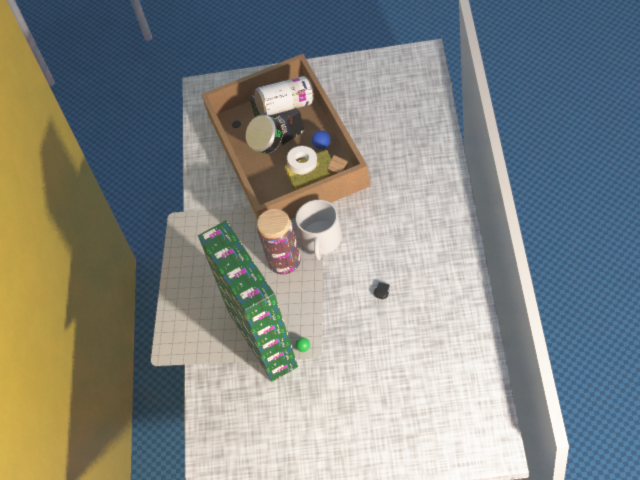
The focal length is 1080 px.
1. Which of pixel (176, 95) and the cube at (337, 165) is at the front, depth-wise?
the cube at (337, 165)
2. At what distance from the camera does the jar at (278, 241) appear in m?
roughly 2.19 m
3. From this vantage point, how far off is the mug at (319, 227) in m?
roughly 2.35 m
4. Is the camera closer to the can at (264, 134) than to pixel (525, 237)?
yes
